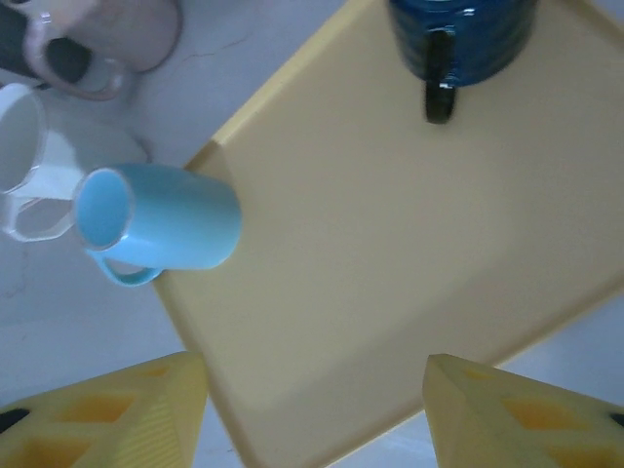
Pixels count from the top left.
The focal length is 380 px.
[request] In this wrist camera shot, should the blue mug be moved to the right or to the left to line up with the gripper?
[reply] right
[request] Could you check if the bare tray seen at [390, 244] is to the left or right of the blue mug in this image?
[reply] right
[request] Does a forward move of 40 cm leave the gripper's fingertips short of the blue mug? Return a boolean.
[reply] false
